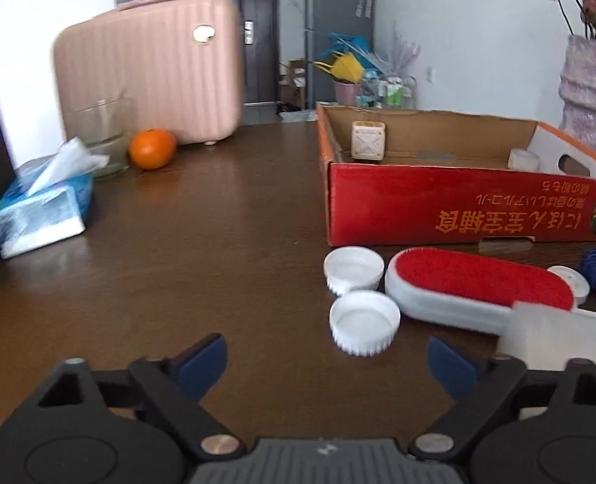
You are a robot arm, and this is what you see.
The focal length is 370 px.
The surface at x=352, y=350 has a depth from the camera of 19.9 centimeters.
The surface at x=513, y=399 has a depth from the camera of 7.3 centimeters.
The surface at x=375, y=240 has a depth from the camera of 28.2 centimeters.
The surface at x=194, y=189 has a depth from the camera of 40.6 centimeters.
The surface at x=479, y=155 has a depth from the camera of 46.0 centimeters.
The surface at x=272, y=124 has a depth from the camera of 63.0 centimeters.
